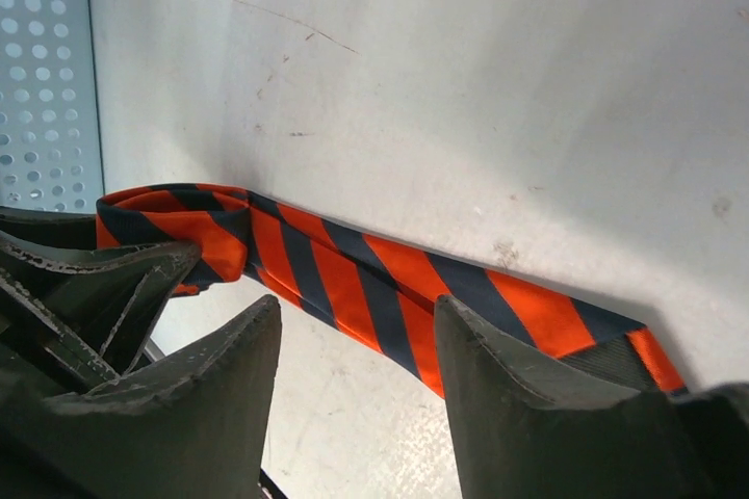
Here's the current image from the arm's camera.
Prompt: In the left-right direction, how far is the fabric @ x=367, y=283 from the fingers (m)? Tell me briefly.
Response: From here, 0.006 m to the right.

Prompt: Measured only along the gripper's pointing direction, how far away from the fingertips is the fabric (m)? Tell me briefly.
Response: The fabric: 0.047 m.

